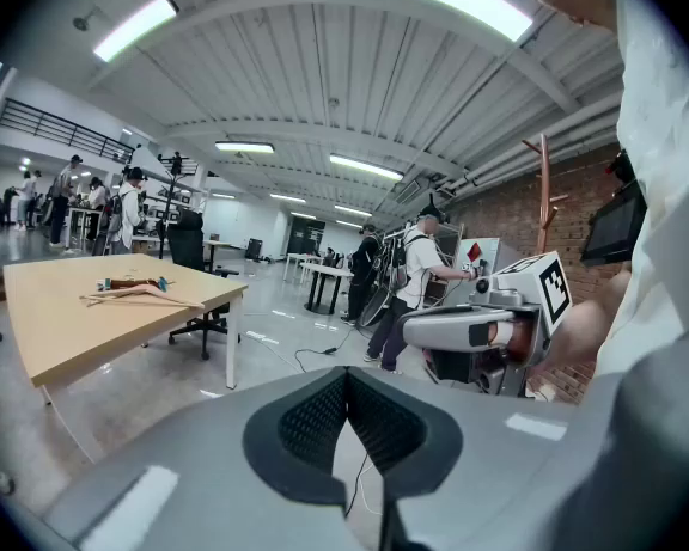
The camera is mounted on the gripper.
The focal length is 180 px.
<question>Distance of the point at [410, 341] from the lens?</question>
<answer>~0.15m</answer>
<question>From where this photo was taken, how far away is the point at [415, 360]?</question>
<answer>~2.04m</answer>
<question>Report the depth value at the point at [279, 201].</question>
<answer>~4.86m</answer>
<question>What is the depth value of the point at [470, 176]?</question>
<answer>~1.97m</answer>
